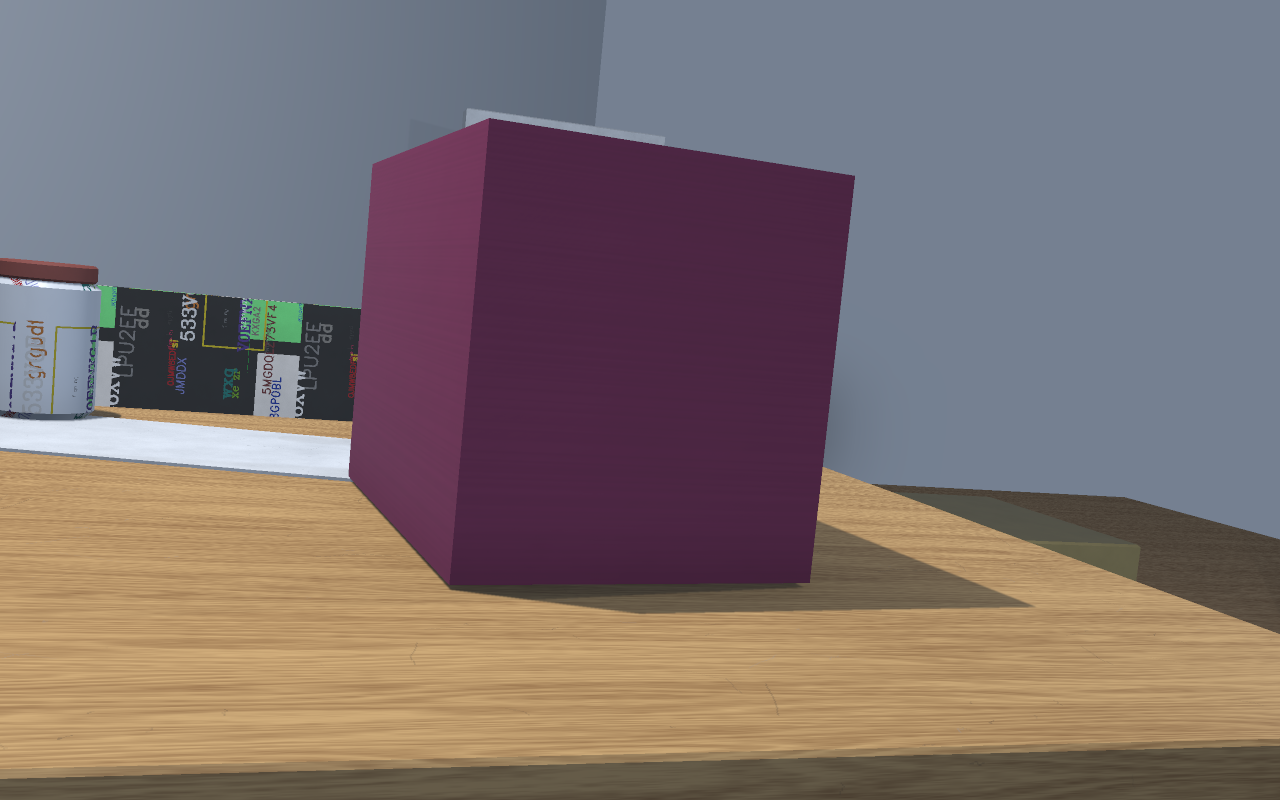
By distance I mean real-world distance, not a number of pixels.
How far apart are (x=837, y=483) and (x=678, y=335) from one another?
507 mm

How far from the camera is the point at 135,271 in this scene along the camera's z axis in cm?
351.6

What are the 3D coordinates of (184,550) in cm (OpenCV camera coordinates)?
(-22.7, 7.5, 58.3)

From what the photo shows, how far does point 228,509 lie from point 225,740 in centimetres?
35.6

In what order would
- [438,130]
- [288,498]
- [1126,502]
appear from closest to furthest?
[288,498]
[438,130]
[1126,502]

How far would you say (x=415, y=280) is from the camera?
26.15 inches

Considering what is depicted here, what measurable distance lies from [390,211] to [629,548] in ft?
0.95

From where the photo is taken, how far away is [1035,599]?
661 mm

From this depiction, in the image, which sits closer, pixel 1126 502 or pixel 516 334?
pixel 516 334

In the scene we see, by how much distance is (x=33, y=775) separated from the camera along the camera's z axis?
12.73 inches

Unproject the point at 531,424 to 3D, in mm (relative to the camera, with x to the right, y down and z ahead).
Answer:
(-52, 12, 564)

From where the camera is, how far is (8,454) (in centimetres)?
79.8

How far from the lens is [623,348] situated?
0.58 meters

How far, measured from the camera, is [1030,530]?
6.574 ft

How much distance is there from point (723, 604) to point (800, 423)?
0.11m

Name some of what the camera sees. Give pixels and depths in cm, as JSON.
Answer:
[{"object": "jar", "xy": [48, 339], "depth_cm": 94.4}]

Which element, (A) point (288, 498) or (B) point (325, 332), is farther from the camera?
(B) point (325, 332)

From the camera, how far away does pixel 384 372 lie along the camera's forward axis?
2.400 ft
